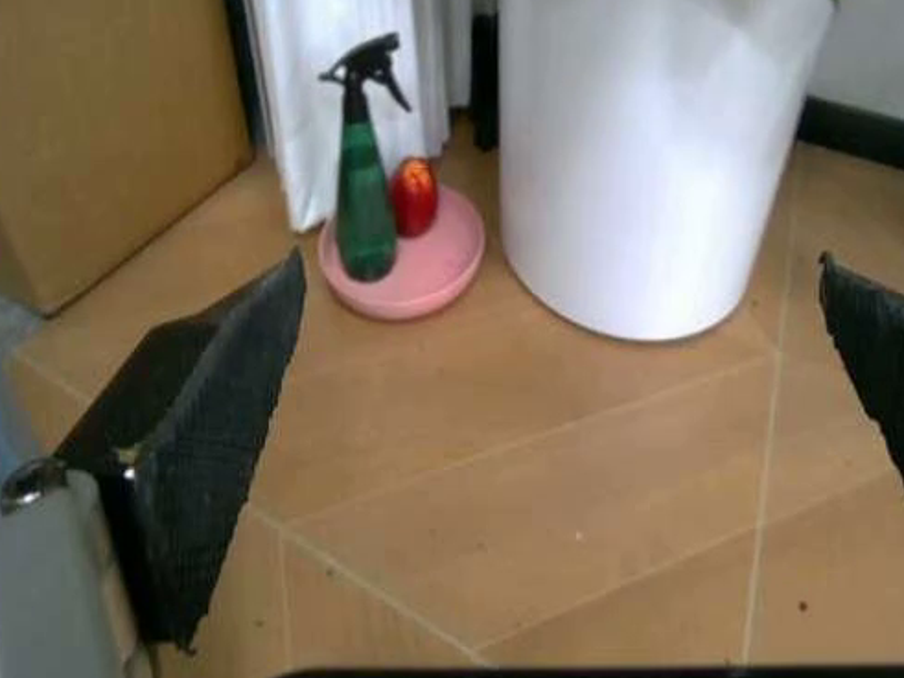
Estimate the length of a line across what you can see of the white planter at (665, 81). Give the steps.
Actual size ≈ 32.0 cm
Endpoints: (502, 80), (807, 82)
Size in the image = √((807 - 502)² + (82 - 80)²) = 305 px
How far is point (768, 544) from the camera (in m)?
0.549
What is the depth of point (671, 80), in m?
0.542
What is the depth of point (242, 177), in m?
0.894
